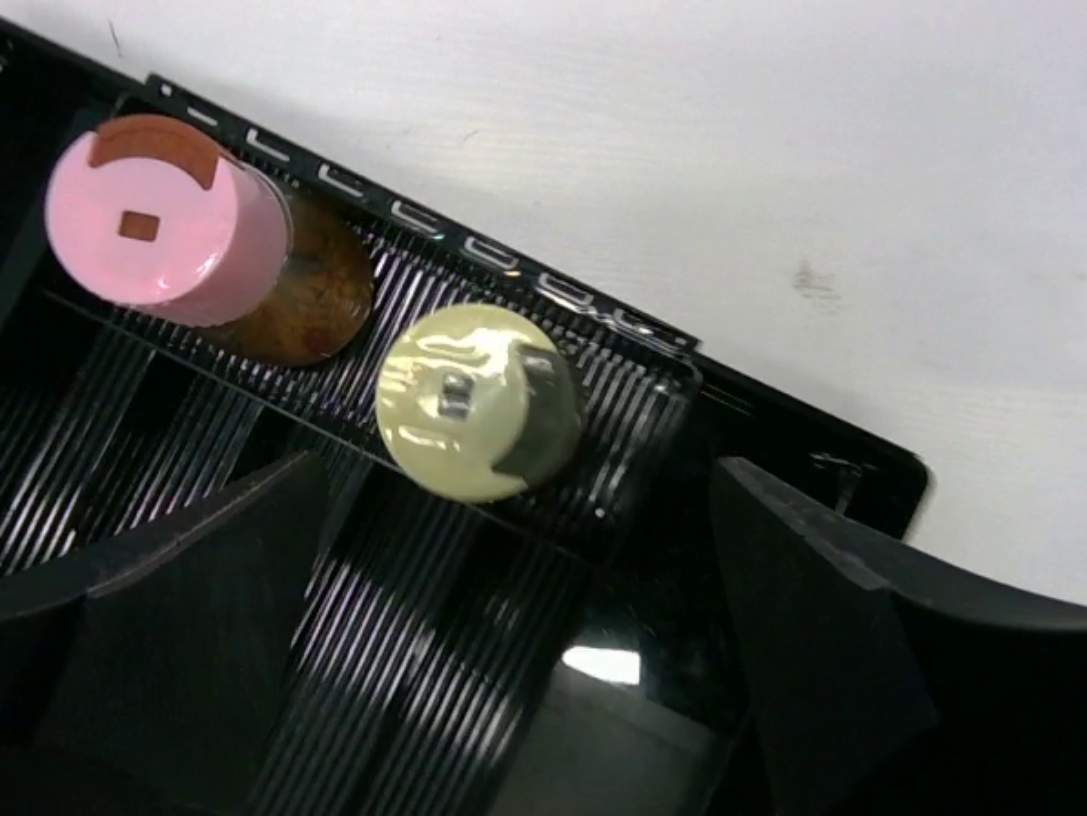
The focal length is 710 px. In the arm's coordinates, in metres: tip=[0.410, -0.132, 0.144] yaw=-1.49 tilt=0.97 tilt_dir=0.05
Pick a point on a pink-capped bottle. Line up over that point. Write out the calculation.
Pink-capped bottle: pixel (173, 232)
Where the gripper would land: (517, 469)
Gap right in the image ~ -0.083 m
Gap up in the image ~ 0.055 m
Image right, in the arm's axes = (cos(yaw), sin(yaw)) = (cos(-1.49), sin(-1.49)) = (0.081, -0.997)
Image up, in the arm's axes = (-sin(yaw), cos(yaw)) = (0.997, 0.081)
Move = gap right * image right + gap up * image up = -0.083 * (0.081, -0.997) + 0.055 * (0.997, 0.081) = (0.048, 0.087) m
New position = tip + move = (0.410, -0.132) + (0.048, 0.087) = (0.458, -0.045) m
Length of the move = sqrt(0.048**2 + 0.087**2) = 0.099 m
Lined up already (within 0.02 m)? 0.099 >= 0.02, so no
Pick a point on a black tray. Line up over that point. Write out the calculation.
Black tray: pixel (108, 419)
Where the gripper would land: (517, 469)
Gap right in the image ~ -0.150 m
Gap up in the image ~ 0.014 m
Image right, in the arm's axes = (cos(yaw), sin(yaw)) = (cos(-1.49), sin(-1.49)) = (0.081, -0.997)
Image up, in the arm's axes = (-sin(yaw), cos(yaw)) = (0.997, 0.081)
Move = gap right * image right + gap up * image up = -0.150 * (0.081, -0.997) + 0.014 * (0.997, 0.081) = (0.002, 0.151) m
New position = tip + move = (0.410, -0.132) + (0.002, 0.151) = (0.412, 0.019) m
Length of the move = sqrt(0.002**2 + 0.151**2) = 0.151 m
Lined up already (within 0.02 m)? 0.151 >= 0.02, so no
